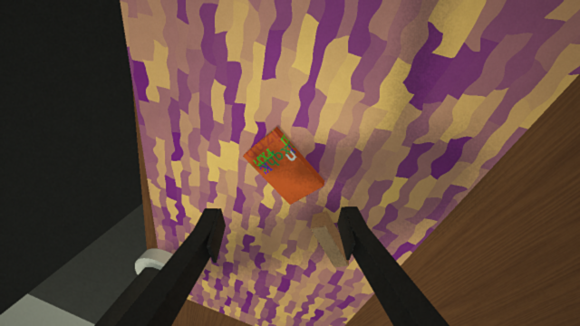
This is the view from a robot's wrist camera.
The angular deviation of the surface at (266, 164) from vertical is 90 degrees.
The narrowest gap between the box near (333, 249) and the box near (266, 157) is 2.6 cm.
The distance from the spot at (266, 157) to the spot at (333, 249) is 10.9 cm.
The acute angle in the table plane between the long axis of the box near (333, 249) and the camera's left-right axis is 61 degrees.
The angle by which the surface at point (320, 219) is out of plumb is 0 degrees.
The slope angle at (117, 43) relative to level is 90 degrees.
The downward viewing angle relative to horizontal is 58 degrees.
